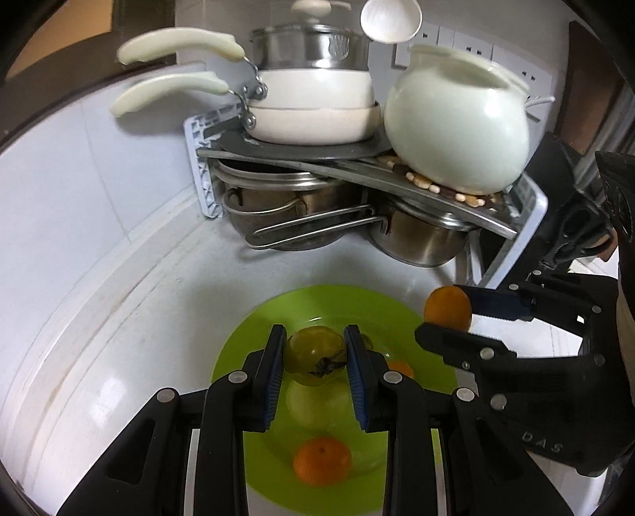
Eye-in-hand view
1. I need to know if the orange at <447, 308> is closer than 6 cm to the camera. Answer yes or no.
No.
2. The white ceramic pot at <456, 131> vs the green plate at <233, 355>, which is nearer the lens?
The white ceramic pot.
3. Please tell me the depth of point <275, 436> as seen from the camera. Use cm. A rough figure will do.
Approx. 16 cm.
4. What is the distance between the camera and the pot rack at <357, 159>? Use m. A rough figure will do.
Approx. 0.23 m.
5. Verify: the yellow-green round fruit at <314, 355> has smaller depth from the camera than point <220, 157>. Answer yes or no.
Yes.
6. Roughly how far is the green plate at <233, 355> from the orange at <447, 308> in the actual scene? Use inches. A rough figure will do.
Approx. 7 in.
